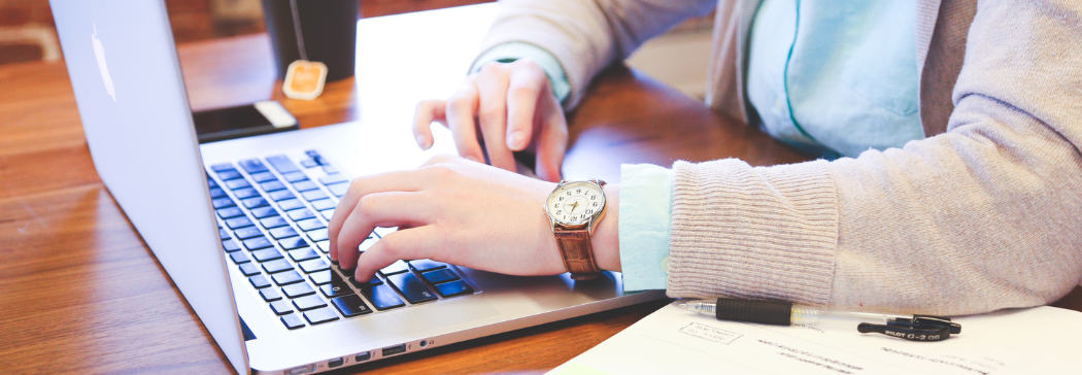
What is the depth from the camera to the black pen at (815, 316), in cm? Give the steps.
Opposite edges: (682, 306), (961, 332)
True span across the line of sight ≈ 18.2 cm
Span in the image = √((961 − 682)² + (332 − 306)²) = 280 px
Focal length ≈ 780 px
Depth = focal length × true span / span in the image = 780 × 18.2 / 280 = 50.7 cm
